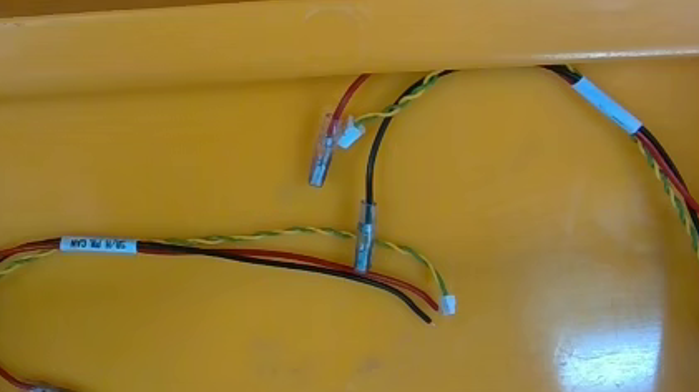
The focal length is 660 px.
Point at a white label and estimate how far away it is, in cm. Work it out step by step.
Position in the image: (583, 87)
Opposite edges: (577, 82), (637, 129)
Size in the image = √((637 − 577)² + (129 − 82)²) = 76 px
Real size ≈ 2.3 cm
Depth = focal length × real size / size in the image = 660 × 2.3 / 76 = 20.0 cm
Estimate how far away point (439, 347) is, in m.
0.222
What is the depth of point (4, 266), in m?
0.208
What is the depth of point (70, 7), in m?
0.121
